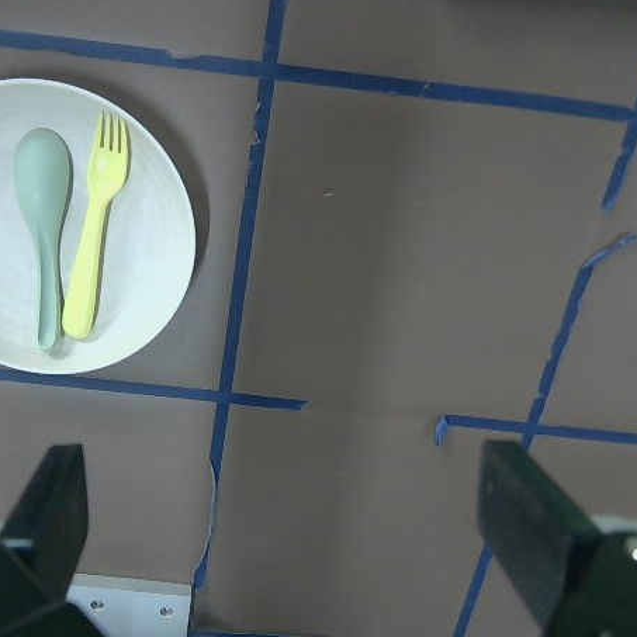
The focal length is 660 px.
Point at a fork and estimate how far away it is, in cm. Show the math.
Position in the image: (107, 166)
Edges: (78, 338), (117, 118)
Span in the image = √((117 - 78)² + (338 - 118)²) = 223 px
Actual span ≈ 15.3 cm
Distance from the camera = focal length × actual span / span in the image = 660 × 15.3 / 223 = 45.3 cm
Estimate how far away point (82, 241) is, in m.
0.443
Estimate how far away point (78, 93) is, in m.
0.404
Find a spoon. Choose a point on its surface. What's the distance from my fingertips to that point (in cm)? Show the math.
Where the fingertips would meet: at (280, 457), depth ≈ 15.9 cm
Spoon: at (42, 173), depth ≈ 42.4 cm
Ahead = object depth - fingertip depth = 42.4 - 15.9 = 26.5 cm
Right of the fingertips ≈ -13.4 cm
Down from the fingertips ≈ -11.8 cm
Straight-line distance = √(ahead² + right² + down²) = √(26.5² + (-13.4)² + (-11.8)²) = 32.0 cm
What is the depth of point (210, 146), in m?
0.430
